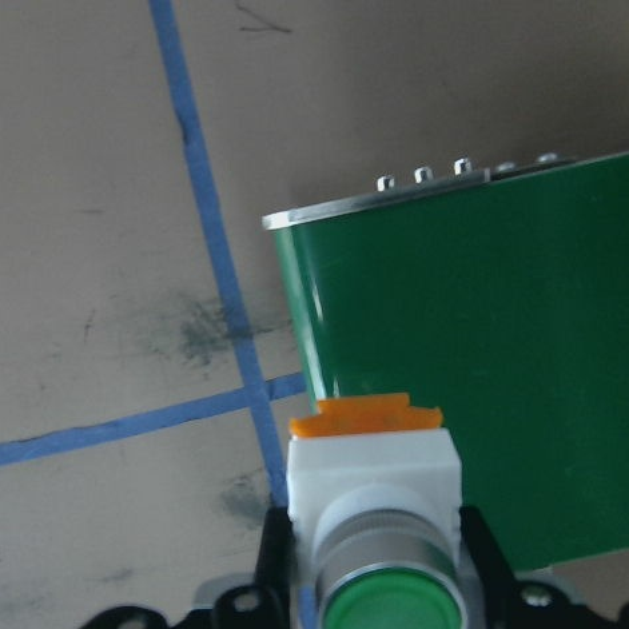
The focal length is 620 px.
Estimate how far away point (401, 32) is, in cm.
27.9
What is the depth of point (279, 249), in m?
0.226
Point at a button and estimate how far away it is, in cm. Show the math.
Location: (370, 497)
Endpoints: (291, 530), (459, 515)
Span in the image = sqrt((459 - 291)^2 + (530 - 515)^2) = 169 px
Actual span: about 3.6 cm
Distance = focal length * actual span / span in the image = 620 * 3.6 / 169 = 13.2 cm
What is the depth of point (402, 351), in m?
0.229
